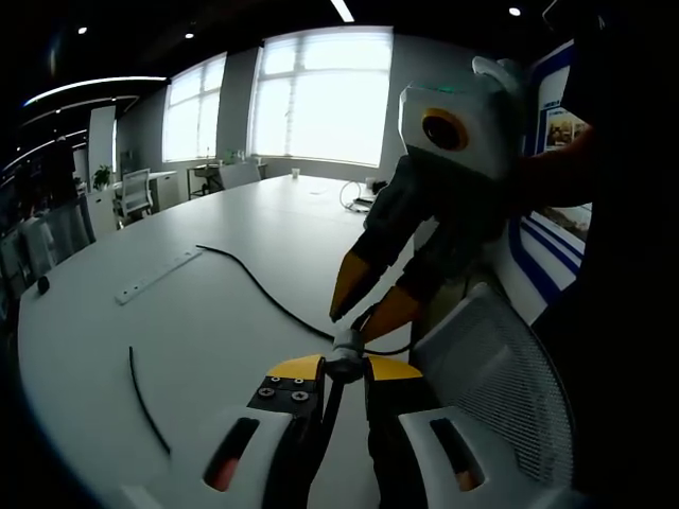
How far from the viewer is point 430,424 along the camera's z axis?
0.167 feet

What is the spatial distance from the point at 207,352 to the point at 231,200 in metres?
0.97

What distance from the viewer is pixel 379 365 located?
95 mm

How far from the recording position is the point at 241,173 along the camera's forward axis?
1.55m

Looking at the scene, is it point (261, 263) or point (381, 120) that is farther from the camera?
point (381, 120)

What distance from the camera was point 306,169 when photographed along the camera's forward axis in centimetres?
258.3

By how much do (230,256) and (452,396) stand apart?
58.1cm

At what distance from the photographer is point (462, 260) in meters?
0.12

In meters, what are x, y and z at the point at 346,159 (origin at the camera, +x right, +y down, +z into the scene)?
(0.041, -1.136, 2.453)

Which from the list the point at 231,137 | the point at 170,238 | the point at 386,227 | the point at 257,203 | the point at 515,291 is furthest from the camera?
the point at 231,137

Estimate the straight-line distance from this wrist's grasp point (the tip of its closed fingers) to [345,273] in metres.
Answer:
0.06

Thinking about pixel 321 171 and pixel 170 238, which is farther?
pixel 321 171

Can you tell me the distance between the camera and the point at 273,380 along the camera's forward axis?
7.9 cm

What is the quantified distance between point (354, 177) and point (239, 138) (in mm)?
1802

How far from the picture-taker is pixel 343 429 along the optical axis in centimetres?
21.3

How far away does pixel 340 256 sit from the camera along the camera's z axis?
62.1 centimetres

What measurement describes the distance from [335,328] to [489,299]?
0.25 m

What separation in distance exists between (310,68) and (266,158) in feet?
4.44

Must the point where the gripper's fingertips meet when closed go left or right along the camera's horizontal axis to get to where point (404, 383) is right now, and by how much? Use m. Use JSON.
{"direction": "right", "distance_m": 0.021}

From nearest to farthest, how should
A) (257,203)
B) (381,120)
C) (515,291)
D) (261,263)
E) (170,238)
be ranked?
1. (261,263)
2. (170,238)
3. (257,203)
4. (515,291)
5. (381,120)

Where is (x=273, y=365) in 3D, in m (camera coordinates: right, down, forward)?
(-0.102, 0.158, 0.290)

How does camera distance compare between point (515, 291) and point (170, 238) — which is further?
point (515, 291)

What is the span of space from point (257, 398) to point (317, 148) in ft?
9.17

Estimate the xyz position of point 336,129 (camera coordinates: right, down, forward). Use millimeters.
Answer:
(-70, -1484, 2330)

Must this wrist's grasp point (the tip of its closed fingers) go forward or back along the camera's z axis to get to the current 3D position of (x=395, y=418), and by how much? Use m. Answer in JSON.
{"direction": "back", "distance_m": 0.059}

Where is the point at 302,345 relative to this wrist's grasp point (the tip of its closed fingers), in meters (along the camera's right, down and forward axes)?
(-0.067, 0.082, 0.219)

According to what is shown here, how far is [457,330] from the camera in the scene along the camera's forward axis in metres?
0.27
